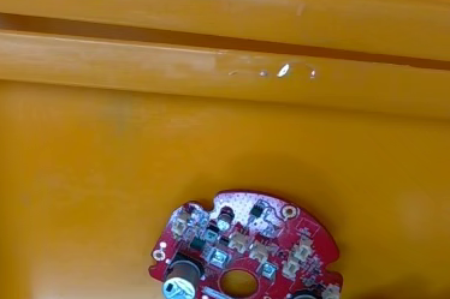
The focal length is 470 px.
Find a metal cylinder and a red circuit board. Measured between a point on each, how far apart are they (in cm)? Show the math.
Metal cylinder: pixel (182, 281), depth ≈ 22.1 cm
Red circuit board: pixel (264, 238), depth ≈ 22.4 cm
Difference across the image ≈ 4.3 cm
Depth difference = 22.4 - 22.1 = 0.3 cm
Straight-line distance = √(difference across the image² + depth difference²) = √(4.3² + 0.3²) = 4.3 cm
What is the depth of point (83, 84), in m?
0.15
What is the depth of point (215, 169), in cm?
22.5
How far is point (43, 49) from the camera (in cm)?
14.4
